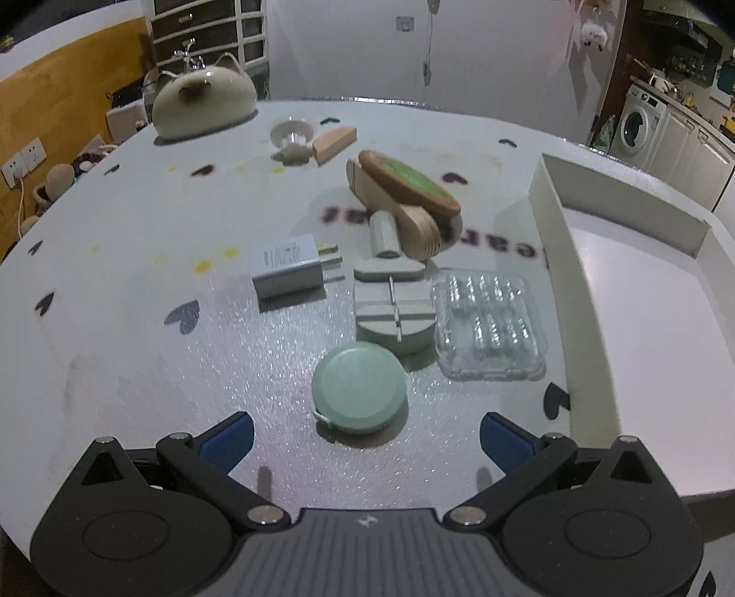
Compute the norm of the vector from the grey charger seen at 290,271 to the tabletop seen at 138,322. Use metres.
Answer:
0.126 m or so.
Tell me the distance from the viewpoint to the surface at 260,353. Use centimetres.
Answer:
The depth is 20.5 cm.
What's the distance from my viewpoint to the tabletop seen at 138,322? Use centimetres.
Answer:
Somewhere near 21.8 cm.
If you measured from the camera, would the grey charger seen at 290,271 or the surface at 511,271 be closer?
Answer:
The closer one is the grey charger seen at 290,271.
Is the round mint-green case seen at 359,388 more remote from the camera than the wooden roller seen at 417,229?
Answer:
Nope.
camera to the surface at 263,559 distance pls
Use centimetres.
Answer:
About 4.7 cm from the camera.
